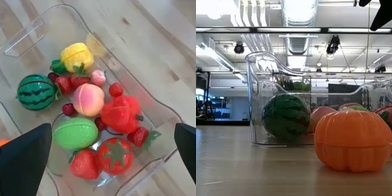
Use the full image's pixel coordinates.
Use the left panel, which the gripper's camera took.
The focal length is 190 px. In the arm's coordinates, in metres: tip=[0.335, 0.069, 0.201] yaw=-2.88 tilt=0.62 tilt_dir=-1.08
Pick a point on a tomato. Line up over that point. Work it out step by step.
Tomato: pixel (114, 155)
Where the gripper would land: (127, 140)
Gap right in the image ≈ -0.019 m
Gap up in the image ≈ -0.023 m
Image right, in the arm's axes = (cos(yaw), sin(yaw)) = (cos(-2.88), sin(-2.88)) = (-0.966, -0.259)
Image up, in the arm's axes = (-sin(yaw), cos(yaw)) = (0.259, -0.966)
Move = gap right · image right + gap up · image up = -0.019 · (-0.966, -0.259) + (-0.023) · (0.259, -0.966) = (0.012, 0.027) m
Goal = tip + move = (0.335, 0.069) + (0.012, 0.027) = (0.347, 0.096) m
Distance to move = √(0.012² + 0.027²) = 0.030 m
Lined up to begin with (within 0.02 m)? 0.030 ≥ 0.02, so no
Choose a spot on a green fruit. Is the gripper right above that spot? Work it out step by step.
Green fruit: pixel (75, 133)
Where the gripper would land: (127, 140)
Gap right in the image ≈ -0.077 m
Gap up in the image ≈ 0.009 m
Image right, in the arm's axes = (cos(yaw), sin(yaw)) = (cos(-2.88), sin(-2.88)) = (-0.966, -0.259)
Image up, in the arm's axes = (-sin(yaw), cos(yaw)) = (0.259, -0.966)
Move = gap right · image right + gap up · image up = -0.077 · (-0.966, -0.259) + 0.009 · (0.259, -0.966) = (0.077, 0.011) m
Goal = tip + move = (0.335, 0.069) + (0.077, 0.011) = (0.412, 0.080) m
Distance to move = √(0.077² + 0.011²) = 0.078 m
Lined up (within 0.02 m)? 0.078 ≥ 0.02, so no
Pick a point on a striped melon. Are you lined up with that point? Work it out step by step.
Striped melon: pixel (35, 92)
Where the gripper would land: (127, 140)
Gap right in the image ≈ -0.142 m
Gap up in the image ≈ 0.073 m
Image right, in the arm's axes = (cos(yaw), sin(yaw)) = (cos(-2.88), sin(-2.88)) = (-0.966, -0.259)
Image up, in the arm's axes = (-sin(yaw), cos(yaw)) = (0.259, -0.966)
Move = gap right · image right + gap up · image up = -0.142 · (-0.966, -0.259) + 0.073 · (0.259, -0.966) = (0.156, -0.034) m
Goal = tip + move = (0.335, 0.069) + (0.156, -0.034) = (0.491, 0.035) m
Distance to move = √(0.156² + (-0.034)²) = 0.160 m
Lined up (within 0.02 m)? 0.160 ≥ 0.02, so no
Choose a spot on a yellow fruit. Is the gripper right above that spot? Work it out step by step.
Yellow fruit: pixel (76, 56)
Where the gripper would land: (127, 140)
Gap right in the image ≈ -0.079 m
Gap up in the image ≈ 0.135 m
Image right, in the arm's axes = (cos(yaw), sin(yaw)) = (cos(-2.88), sin(-2.88)) = (-0.966, -0.259)
Image up, in the arm's axes = (-sin(yaw), cos(yaw)) = (0.259, -0.966)
Move = gap right · image right + gap up · image up = -0.079 · (-0.966, -0.259) + 0.135 · (0.259, -0.966) = (0.111, -0.110) m
Goal = tip + move = (0.335, 0.069) + (0.111, -0.110) = (0.446, -0.041) m
Distance to move = √(0.111² + (-0.110)²) = 0.156 m
Lined up (within 0.02 m)? 0.156 ≥ 0.02, so no
